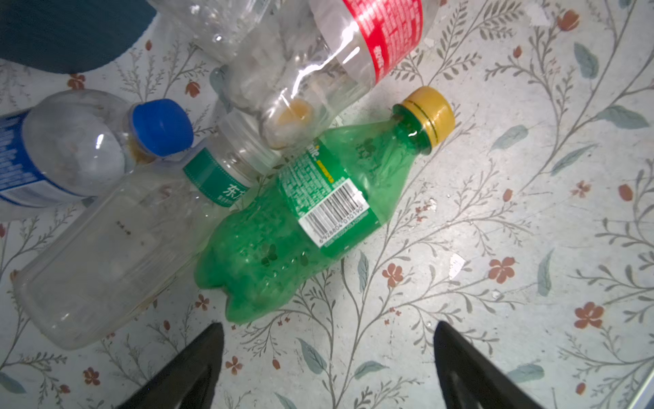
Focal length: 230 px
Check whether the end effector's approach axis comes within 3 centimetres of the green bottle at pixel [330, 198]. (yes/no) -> No.
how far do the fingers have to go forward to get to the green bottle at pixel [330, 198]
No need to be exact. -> 4 centimetres.
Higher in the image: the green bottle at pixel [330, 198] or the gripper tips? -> The green bottle at pixel [330, 198].
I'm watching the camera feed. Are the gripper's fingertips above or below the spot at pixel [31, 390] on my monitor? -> Above.
